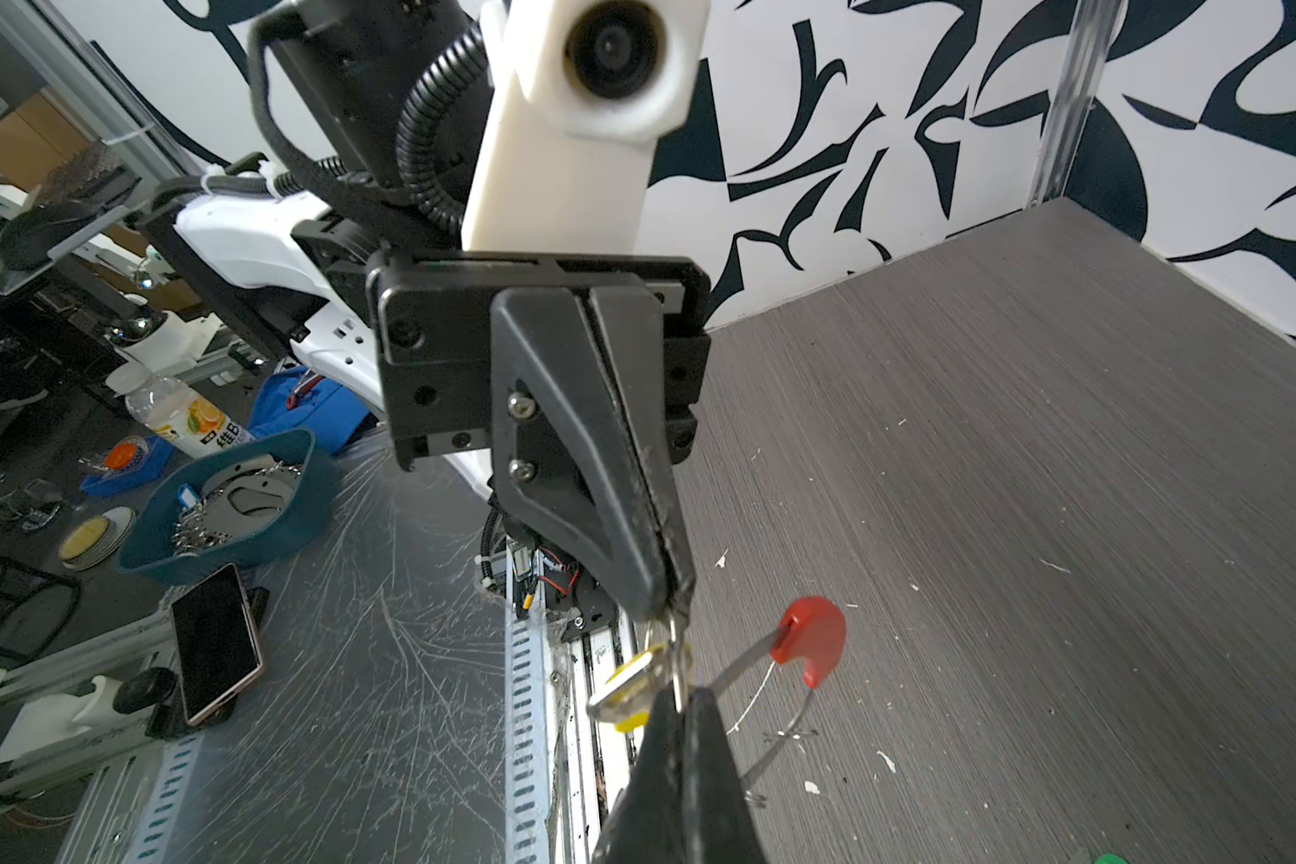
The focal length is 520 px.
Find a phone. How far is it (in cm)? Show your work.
Location: (221, 662)
Endpoints: (178, 652), (258, 635)
Apparent span = sqrt((258 - 178)**2 + (652 - 635)**2) = 82 px
Actual span ~ 9.0 cm
Depth = focal length * actual span / apparent span = 520 * 9.0 / 82 = 57.1 cm
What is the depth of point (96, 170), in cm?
59.3
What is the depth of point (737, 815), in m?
0.06
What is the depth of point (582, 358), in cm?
12.4
